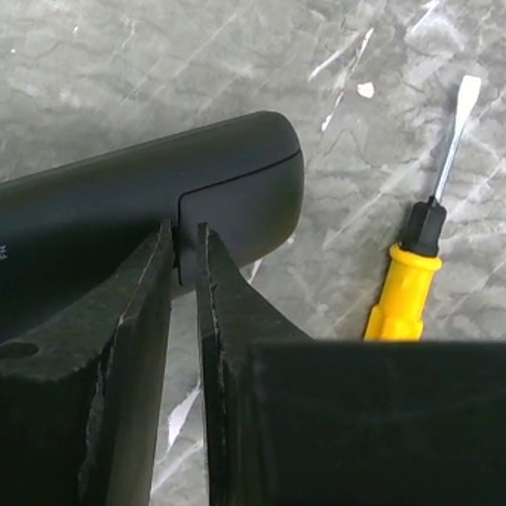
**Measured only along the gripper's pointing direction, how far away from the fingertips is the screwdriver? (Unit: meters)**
0.017 m.

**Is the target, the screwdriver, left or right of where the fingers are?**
Right.

